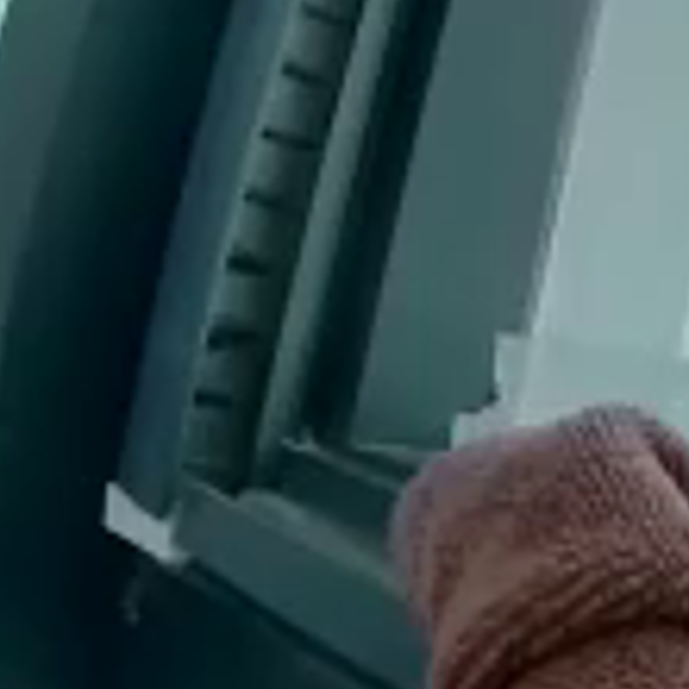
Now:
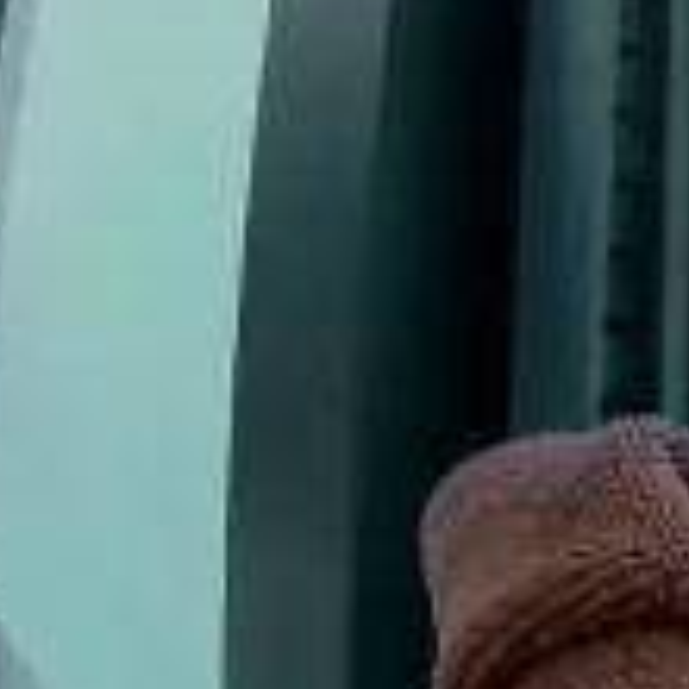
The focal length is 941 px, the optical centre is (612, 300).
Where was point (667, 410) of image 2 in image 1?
[284, 351]
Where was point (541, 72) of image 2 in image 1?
[241, 17]
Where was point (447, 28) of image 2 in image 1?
out of view
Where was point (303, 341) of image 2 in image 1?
out of view
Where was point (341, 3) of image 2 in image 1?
out of view
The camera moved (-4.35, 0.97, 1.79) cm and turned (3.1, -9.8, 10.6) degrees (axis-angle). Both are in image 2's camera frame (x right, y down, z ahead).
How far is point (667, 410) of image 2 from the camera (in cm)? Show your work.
In image 1: (284, 351)
Lens distortion: too large to triangulate
Depth ≈ 18.9 cm
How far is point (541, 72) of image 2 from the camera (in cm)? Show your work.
In image 1: (241, 17)
Lens distortion: too large to triangulate
Depth ≈ 20.3 cm
